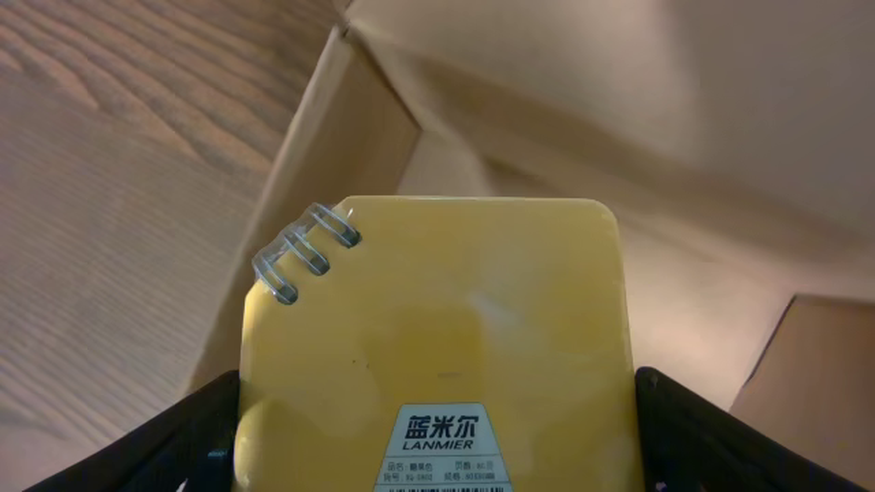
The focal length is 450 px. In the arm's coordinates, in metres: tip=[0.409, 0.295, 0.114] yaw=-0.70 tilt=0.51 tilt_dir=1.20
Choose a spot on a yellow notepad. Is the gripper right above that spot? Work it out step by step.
Yellow notepad: at (435, 360)
Going straight down, the gripper lands at: (432, 406)
Error right in the picture: about 0.002 m
Error up in the picture: about 0.013 m
Picture right, in the arm's axes = (cos(yaw), sin(yaw)) = (cos(-0.70), sin(-0.70)) = (0.765, -0.644)
Picture up, in the arm's axes = (-sin(yaw), cos(yaw)) = (0.644, 0.765)
Move = error right * picture right + error up * picture up = 0.002 * (0.765, -0.644) + 0.013 * (0.644, 0.765) = (0.010, 0.009) m
New position = tip + move = (0.409, 0.295) + (0.010, 0.009) = (0.419, 0.304) m
Length of the move = sqrt(0.010^2 + 0.009^2) = 0.013 m
Lined up (within 0.02 m)? 0.013 < 0.02, so yes
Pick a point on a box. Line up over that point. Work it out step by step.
Box: at (484, 96)
Going straight down, the gripper lands at: (432, 406)
Error right in the picture: about 0.008 m
Error up in the picture: about 0.080 m
Picture right, in the arm's axes = (cos(yaw), sin(yaw)) = (cos(-0.70), sin(-0.70)) = (0.765, -0.644)
Picture up, in the arm's axes = (-sin(yaw), cos(yaw)) = (0.644, 0.765)
Move = error right * picture right + error up * picture up = 0.008 * (0.765, -0.644) + 0.080 * (0.644, 0.765) = (0.058, 0.056) m
New position = tip + move = (0.409, 0.295) + (0.058, 0.056) = (0.467, 0.351) m
Length of the move = sqrt(0.058^2 + 0.056^2) = 0.081 m
Lined up before the move (within 0.02 m)? 0.081 >= 0.02, so no
